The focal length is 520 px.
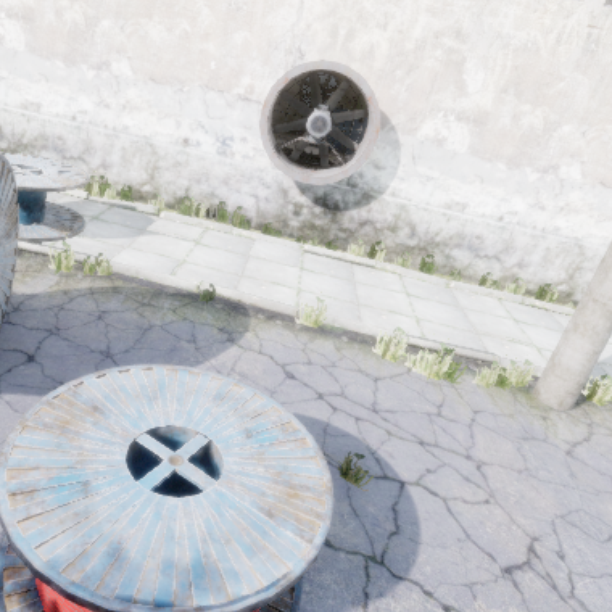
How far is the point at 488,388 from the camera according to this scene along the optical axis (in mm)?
7238

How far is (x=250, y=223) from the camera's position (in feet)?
34.9

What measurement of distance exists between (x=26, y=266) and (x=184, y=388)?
4.38 metres

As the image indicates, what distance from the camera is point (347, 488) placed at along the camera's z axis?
480 centimetres

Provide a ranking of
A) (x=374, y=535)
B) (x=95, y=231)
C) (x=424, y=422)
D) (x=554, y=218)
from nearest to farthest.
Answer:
(x=374, y=535), (x=424, y=422), (x=95, y=231), (x=554, y=218)

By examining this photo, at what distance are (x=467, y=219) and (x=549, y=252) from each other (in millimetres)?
1818

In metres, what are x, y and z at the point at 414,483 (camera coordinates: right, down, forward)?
(1.00, 1.67, 5.12)

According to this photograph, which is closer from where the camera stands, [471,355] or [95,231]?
[471,355]

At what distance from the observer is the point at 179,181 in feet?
34.8

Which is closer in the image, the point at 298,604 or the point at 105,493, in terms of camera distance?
the point at 105,493

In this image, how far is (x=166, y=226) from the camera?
9.74 m

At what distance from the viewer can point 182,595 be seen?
2.56 metres

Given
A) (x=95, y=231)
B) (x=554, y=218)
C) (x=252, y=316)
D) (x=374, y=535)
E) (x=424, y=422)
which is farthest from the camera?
(x=554, y=218)

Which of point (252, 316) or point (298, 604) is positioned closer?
point (298, 604)

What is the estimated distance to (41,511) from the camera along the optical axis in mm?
2696

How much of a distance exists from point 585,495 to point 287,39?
335 inches

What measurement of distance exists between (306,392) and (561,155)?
755 cm

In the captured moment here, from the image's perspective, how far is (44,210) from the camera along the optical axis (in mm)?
8333

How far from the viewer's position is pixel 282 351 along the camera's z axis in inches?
263

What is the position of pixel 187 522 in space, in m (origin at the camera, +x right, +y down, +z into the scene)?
(-0.68, 1.22, 2.92)

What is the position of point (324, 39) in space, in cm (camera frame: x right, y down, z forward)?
(32, -500, 947)

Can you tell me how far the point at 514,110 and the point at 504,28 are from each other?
1455 millimetres

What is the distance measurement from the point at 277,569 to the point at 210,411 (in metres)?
1.30
